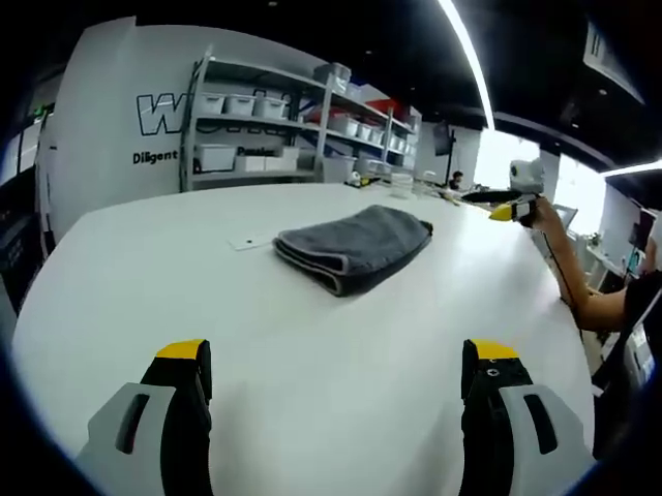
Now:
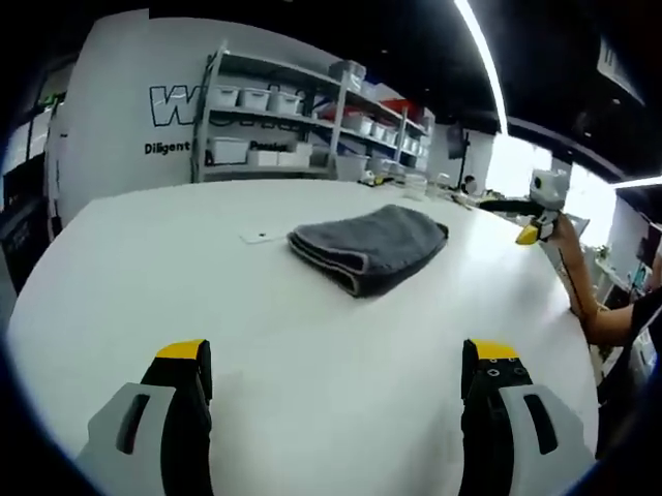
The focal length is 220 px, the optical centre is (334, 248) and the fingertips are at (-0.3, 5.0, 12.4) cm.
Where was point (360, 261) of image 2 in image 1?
[340, 263]
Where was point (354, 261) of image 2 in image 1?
[334, 262]
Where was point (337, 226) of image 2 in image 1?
[323, 229]
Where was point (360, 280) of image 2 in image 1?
[342, 280]
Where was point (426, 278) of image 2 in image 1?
[413, 275]
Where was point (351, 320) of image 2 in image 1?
[338, 320]
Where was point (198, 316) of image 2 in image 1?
[191, 320]
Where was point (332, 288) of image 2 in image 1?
[316, 290]
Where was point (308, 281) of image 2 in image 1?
[294, 284]
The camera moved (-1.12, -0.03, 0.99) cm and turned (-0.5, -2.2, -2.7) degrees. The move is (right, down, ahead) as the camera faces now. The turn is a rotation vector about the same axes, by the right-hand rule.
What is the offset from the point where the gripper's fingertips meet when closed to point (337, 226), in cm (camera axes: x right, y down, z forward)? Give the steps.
Match in image 1: (323, 229)
Lens distortion: small
Corrected for the turn = (323, 229) rotated by (0.5, 2.2, 2.7) degrees = (332, 227)
Parallax in x = 332 - 337 = -5 px, too small to triangulate
Depth ≈ 34.7 cm
Right of the camera = (x - centre x) * depth / focal length = (337 - 334) * 34.7 / 220 = 0.5 cm
Down from the camera = (y - centre y) * depth / focal length = (226 - 248) * 34.7 / 220 = -3.5 cm
From the fingertips = (right, down, depth) - fingertips = (0.5, -3.5, 34.7) - (-0.3, 5.0, 12.4) = (0.8, -8.5, 22.3) cm
Between the fingers? no
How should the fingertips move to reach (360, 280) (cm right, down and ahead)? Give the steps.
Match in image 1: (342, 280)
Lens distortion: small
Corrected for the turn = (342, 280) rotated by (0.5, 2.2, 2.7) degrees = (349, 279)
Parallax in x = 349 - 360 = -11 px
Pixels from centre = 349 - 334 = 15 px
Depth = (focal length * move right - pixels from centre * move ahead) / parallax = (220 * (-1.12) - 15 * 0.99) / (-11) = (-246.4 - 14.85) / (-11) = -261.25 / (-11) = 23.8 cm
Right of the camera = (x - centre x) * depth / focal length = (360 - 334) * 23.8 / 220 = 2.8 cm
Down from the camera = (y - centre y) * depth / focal length = (280 - 248) * 23.8 / 220 = 3.5 cm
From the fingertips = (right, down, depth) - fingertips = (2.8, 3.5, 23.8) - (-0.3, 5.0, 12.4) = (3.1, -1.5, 11.4) cm
Between the fingers? no
